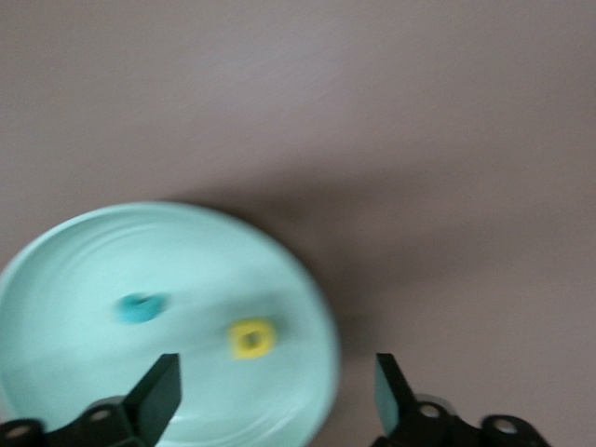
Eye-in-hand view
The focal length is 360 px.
Estimate depth: the green plate at (75,270). Report lengths in m. -> 0.212
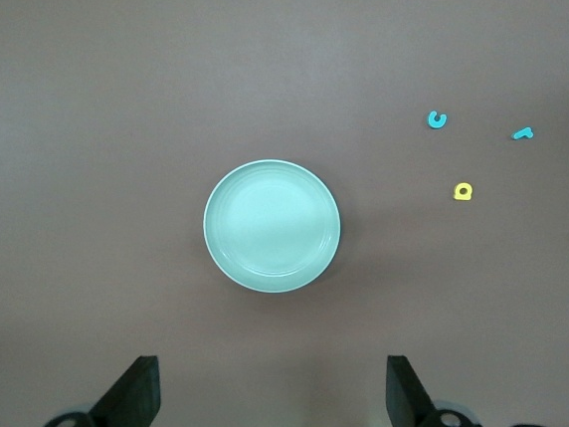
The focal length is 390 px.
Estimate depth: the green plate at (272,226). Report lengths in m. -> 0.579
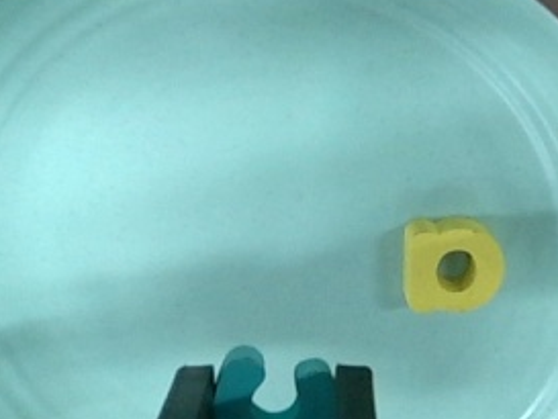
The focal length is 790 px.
Estimate depth: the surface at (131,166). Report lengths in m. -> 0.205
